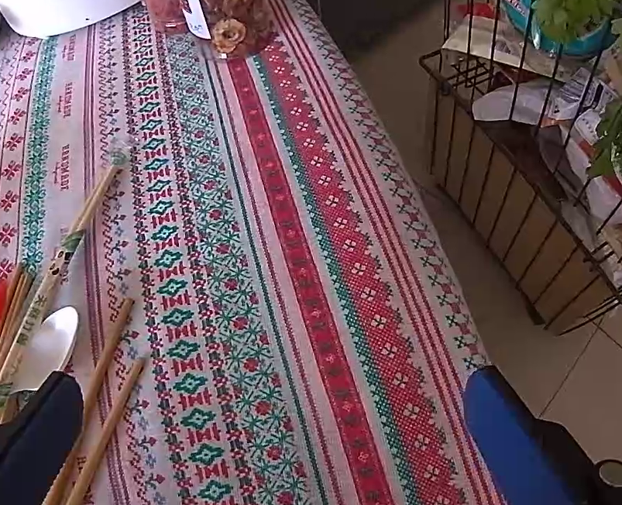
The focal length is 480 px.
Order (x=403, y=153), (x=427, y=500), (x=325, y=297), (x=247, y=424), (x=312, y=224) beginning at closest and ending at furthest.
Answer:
1. (x=427, y=500)
2. (x=247, y=424)
3. (x=325, y=297)
4. (x=312, y=224)
5. (x=403, y=153)

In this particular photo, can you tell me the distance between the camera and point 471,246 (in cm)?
57.5

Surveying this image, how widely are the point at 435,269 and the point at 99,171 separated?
219mm

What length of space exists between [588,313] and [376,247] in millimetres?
273

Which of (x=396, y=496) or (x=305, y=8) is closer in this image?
(x=396, y=496)

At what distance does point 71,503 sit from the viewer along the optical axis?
188mm

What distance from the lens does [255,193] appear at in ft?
0.879

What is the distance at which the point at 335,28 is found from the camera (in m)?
0.637

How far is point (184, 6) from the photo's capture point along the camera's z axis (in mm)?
286

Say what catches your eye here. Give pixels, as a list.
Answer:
- wire rack [516, 197]

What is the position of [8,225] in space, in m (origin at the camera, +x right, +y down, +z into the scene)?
(-0.206, -0.018, 0.279)

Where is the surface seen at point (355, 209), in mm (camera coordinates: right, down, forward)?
(24, -23, 253)

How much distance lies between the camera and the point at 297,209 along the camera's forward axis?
0.259 m

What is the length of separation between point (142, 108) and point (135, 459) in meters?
0.233

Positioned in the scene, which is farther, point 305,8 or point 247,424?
point 305,8

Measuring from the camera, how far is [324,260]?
9.53 inches

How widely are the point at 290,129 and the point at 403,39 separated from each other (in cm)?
58.4

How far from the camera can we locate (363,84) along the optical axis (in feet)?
2.353
